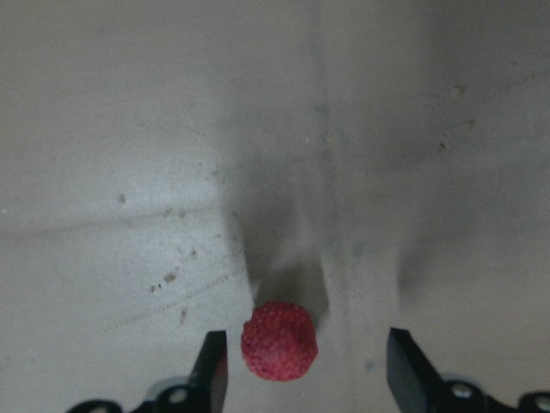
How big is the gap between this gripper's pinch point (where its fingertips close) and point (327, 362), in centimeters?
3.0

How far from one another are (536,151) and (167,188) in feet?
0.48

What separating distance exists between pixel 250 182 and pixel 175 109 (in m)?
0.04

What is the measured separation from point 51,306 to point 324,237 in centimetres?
12.7

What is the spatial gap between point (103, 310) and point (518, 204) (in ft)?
0.60

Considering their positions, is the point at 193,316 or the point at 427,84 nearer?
the point at 427,84

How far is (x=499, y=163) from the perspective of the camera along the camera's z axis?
15.8 centimetres

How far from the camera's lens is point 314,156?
0.16 m

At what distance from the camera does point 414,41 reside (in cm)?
14.5

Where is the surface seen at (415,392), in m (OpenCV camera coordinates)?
(0.041, 0.055, 0.117)

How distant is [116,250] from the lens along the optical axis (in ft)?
0.56

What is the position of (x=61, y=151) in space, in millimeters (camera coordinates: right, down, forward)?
(-86, -23, 160)

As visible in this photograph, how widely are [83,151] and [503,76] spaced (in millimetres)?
164

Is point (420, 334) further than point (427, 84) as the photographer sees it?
Yes

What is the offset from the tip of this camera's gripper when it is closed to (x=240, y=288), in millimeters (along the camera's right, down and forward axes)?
(-28, -22, 14)

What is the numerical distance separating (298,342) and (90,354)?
102 mm

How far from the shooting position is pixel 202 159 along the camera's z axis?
15.9cm

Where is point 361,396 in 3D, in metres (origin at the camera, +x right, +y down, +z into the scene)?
(0.041, 0.090, 0.190)

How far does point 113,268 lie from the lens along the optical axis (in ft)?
0.57

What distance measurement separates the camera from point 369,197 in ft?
0.53

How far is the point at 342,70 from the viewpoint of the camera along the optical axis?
148mm

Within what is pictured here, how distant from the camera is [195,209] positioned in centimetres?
16.5

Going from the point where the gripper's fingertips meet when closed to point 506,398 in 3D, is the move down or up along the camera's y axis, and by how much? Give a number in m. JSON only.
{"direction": "down", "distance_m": 0.033}

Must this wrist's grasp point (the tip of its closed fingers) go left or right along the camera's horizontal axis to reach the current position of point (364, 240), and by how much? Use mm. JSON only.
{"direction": "right", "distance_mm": 25}

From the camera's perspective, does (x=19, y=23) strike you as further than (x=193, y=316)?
No
